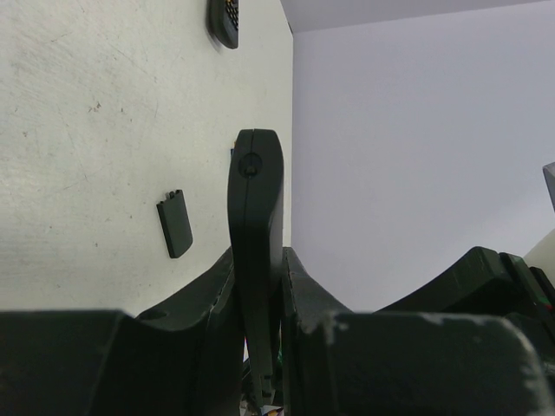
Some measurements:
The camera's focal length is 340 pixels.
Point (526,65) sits seventy-five centimetres from the camera.
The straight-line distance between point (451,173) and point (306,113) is thirty-seven centimetres.
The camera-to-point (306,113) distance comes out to eighty-seven centimetres.
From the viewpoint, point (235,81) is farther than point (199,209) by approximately ten centimetres.
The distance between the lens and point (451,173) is seventy-seven centimetres.
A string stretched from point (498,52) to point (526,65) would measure seven centimetres.
